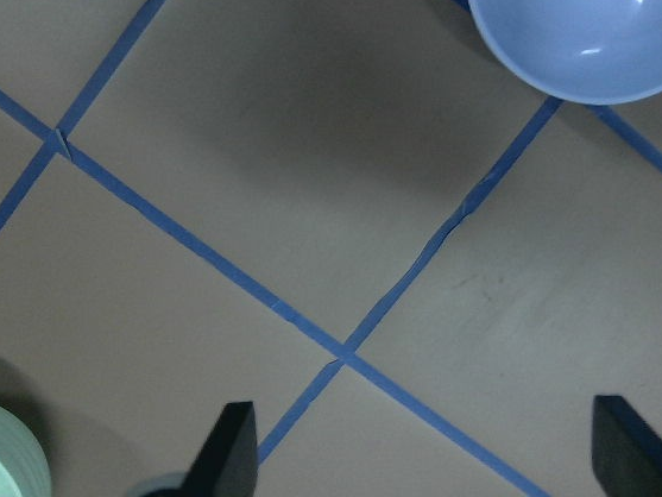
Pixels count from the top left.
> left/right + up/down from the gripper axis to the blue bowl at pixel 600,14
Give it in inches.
right by 4.7 inches, up by 6.1 inches
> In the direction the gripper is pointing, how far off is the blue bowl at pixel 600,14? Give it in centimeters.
18.8 centimeters
